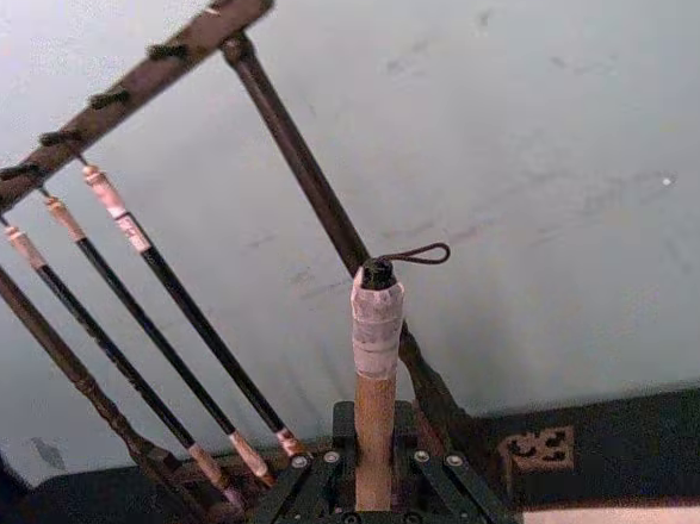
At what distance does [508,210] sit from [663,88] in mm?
106

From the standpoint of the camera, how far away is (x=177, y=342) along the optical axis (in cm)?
50.0

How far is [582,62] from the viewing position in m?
0.255

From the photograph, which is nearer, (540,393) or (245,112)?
(245,112)

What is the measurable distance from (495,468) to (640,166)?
208 mm

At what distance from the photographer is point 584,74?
257 mm

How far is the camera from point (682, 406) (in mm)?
317

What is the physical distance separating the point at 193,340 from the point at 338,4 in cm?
35.1

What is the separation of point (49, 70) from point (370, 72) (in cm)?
26.9

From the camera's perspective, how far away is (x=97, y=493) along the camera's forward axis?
2.131 ft

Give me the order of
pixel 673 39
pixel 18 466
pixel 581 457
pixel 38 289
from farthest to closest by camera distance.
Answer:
pixel 18 466 > pixel 38 289 > pixel 581 457 > pixel 673 39

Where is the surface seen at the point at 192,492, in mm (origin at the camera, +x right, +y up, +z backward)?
(-127, -186, -375)

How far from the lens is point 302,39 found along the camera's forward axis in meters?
0.297

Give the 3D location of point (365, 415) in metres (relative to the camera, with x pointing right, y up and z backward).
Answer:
(0.005, -0.049, -0.150)

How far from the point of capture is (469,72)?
0.902 feet

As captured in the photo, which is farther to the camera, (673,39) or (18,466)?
(18,466)

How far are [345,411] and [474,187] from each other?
0.198 meters

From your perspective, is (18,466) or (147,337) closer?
(147,337)

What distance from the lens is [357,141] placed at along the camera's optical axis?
31.9cm

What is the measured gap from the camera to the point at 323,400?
47.0cm

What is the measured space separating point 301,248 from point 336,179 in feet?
0.234

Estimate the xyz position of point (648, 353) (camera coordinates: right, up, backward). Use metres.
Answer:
(0.212, -0.065, -0.329)

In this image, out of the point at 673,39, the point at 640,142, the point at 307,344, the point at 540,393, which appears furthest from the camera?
the point at 307,344
